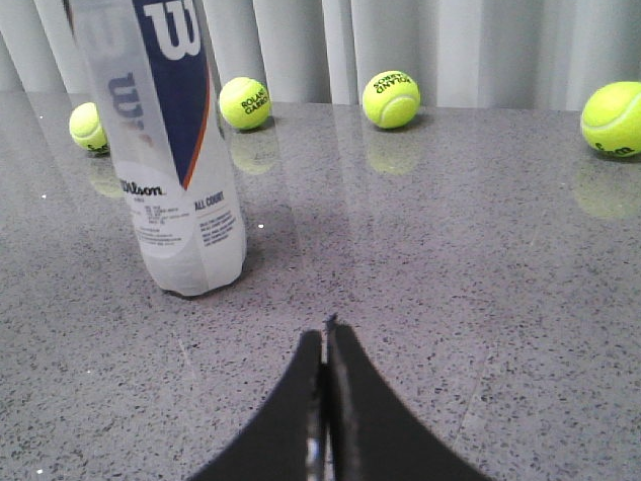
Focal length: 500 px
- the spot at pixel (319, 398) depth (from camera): 0.09 metres
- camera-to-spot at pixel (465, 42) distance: 0.60 metres
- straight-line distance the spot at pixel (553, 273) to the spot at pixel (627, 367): 0.08 metres
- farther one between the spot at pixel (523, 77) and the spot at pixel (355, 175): The spot at pixel (523, 77)
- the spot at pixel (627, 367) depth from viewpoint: 0.26 metres
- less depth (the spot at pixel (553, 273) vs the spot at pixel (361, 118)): The spot at pixel (553, 273)
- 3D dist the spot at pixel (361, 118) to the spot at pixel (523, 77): 0.20 metres
